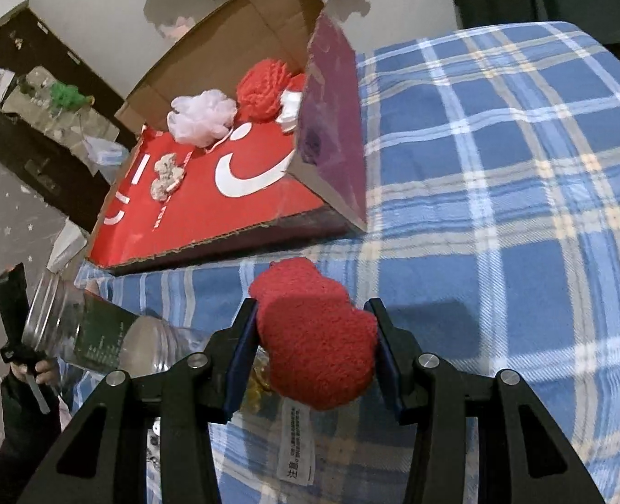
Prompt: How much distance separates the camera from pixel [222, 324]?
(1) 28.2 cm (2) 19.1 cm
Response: (2) 19.1 cm

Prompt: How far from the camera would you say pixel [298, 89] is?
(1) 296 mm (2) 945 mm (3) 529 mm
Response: (1) 296 mm

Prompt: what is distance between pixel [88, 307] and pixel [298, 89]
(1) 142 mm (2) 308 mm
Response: (2) 308 mm

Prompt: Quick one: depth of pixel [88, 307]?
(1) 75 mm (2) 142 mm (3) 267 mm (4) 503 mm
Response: (2) 142 mm

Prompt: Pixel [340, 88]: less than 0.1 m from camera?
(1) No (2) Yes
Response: (1) No

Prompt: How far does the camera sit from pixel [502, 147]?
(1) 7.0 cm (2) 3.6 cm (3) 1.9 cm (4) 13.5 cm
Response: (4) 13.5 cm

